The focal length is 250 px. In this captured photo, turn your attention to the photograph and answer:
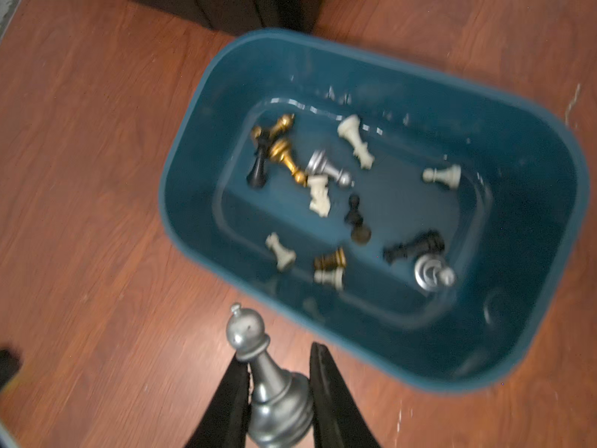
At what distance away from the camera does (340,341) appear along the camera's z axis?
0.156 m

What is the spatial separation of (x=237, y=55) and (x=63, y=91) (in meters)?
0.268

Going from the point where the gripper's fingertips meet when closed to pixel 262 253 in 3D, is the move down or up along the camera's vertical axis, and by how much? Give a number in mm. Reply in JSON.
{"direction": "up", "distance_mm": 25}

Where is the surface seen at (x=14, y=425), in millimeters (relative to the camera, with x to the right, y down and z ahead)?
(-316, 209, 262)

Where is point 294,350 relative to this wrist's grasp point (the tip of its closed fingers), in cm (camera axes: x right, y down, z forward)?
(0.1, 5.3, 12.4)

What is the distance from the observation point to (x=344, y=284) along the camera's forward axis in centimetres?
21.3

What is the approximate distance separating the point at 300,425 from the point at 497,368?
4.76 inches

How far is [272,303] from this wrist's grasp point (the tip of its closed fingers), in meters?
0.070

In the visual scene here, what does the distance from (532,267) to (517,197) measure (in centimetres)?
5.0

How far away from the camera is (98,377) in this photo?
25.1 centimetres

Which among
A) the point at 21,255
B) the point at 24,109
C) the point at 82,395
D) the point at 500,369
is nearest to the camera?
the point at 500,369

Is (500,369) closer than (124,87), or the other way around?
(500,369)

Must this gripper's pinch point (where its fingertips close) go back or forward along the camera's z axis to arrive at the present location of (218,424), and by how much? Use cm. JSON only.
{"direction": "back", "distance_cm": 3.4}

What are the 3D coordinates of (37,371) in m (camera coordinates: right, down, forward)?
(-0.291, 0.154, 0.264)

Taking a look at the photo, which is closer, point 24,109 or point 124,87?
point 124,87

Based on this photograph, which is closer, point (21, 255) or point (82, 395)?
point (82, 395)

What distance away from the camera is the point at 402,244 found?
20.9 centimetres

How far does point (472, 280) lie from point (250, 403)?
0.599 feet

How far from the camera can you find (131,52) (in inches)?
10.97

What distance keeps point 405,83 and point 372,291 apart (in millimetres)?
144

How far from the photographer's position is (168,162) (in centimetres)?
18.0

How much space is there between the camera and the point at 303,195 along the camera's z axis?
0.735ft

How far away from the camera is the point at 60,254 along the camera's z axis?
27.1 centimetres

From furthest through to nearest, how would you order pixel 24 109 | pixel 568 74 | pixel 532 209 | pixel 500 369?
pixel 24 109 > pixel 568 74 > pixel 532 209 > pixel 500 369

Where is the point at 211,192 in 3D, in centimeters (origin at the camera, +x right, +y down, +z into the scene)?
(-8.3, -2.8, 23.1)

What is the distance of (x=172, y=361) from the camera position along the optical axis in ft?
0.782

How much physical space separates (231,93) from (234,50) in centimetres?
3.1
